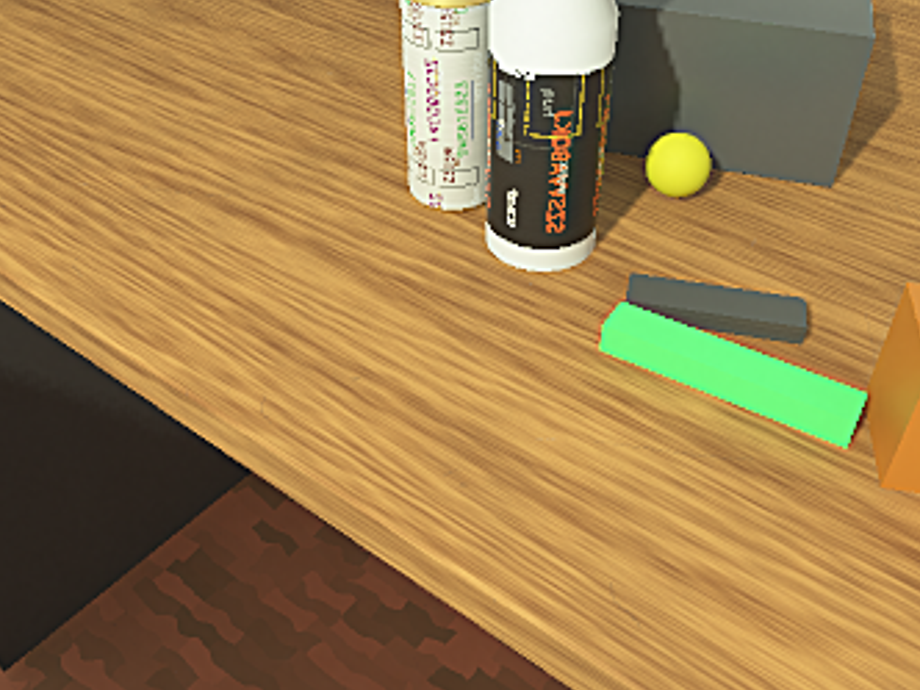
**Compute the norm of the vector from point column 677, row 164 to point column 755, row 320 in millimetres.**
125

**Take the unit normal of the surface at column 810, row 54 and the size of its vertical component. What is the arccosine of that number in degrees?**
90

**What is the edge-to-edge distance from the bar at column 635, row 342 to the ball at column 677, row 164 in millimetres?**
120

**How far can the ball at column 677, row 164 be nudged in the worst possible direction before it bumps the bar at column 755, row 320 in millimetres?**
86

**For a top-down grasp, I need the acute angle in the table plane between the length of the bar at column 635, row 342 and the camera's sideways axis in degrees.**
33

